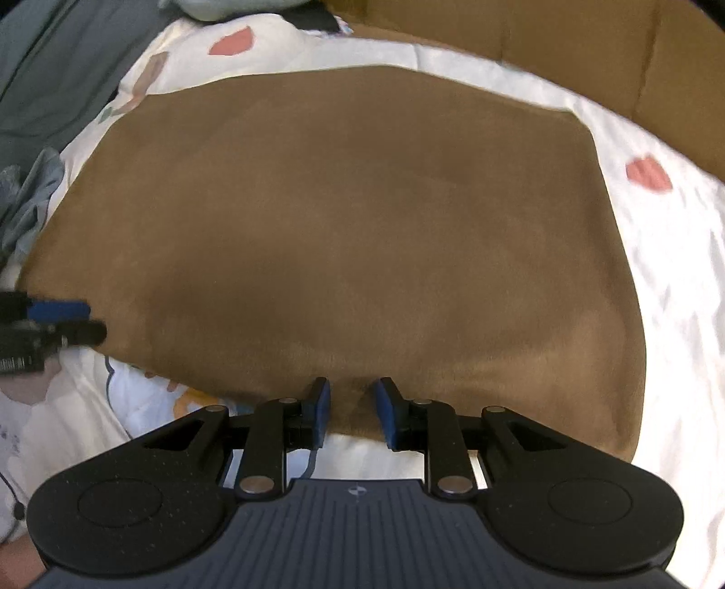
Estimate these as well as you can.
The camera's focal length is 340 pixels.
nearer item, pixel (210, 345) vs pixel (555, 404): pixel (555, 404)
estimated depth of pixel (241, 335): 7.2 inches
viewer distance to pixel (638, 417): 5.0 inches
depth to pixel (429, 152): 9.0 inches
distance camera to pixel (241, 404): 6.5 inches
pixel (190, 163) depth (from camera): 10.2 inches
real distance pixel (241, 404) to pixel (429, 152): 8.3 inches
